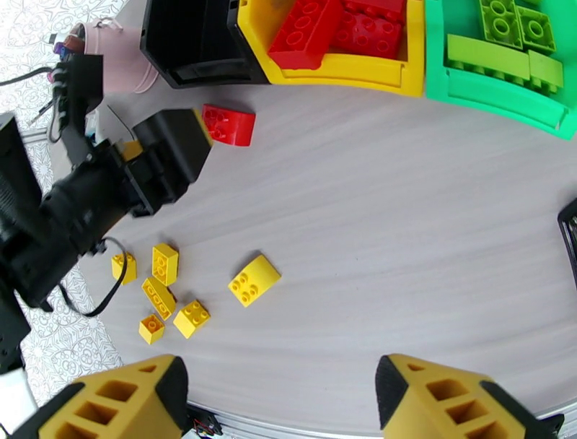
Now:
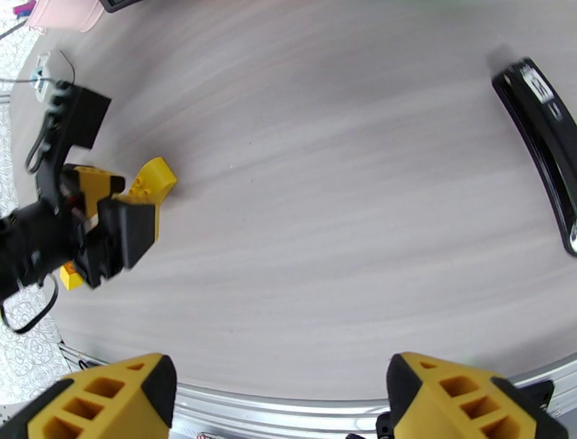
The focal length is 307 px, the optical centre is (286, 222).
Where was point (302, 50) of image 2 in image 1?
[407, 180]
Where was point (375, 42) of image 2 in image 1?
[472, 178]
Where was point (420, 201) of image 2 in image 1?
[488, 308]
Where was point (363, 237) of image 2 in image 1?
[443, 332]
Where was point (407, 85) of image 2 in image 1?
[493, 221]
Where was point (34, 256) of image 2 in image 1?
moved
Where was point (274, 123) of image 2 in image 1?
[380, 244]
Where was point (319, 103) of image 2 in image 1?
[420, 232]
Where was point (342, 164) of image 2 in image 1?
[435, 282]
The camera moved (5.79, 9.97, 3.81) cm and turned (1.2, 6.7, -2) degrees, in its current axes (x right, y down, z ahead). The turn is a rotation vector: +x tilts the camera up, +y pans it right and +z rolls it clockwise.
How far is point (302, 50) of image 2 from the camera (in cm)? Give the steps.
In image 1: (407, 180)
Lens distortion: too large to triangulate
Depth ≈ 19.7 cm
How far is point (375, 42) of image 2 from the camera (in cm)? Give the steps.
In image 1: (472, 178)
Lens distortion: too large to triangulate
Depth ≈ 17.5 cm
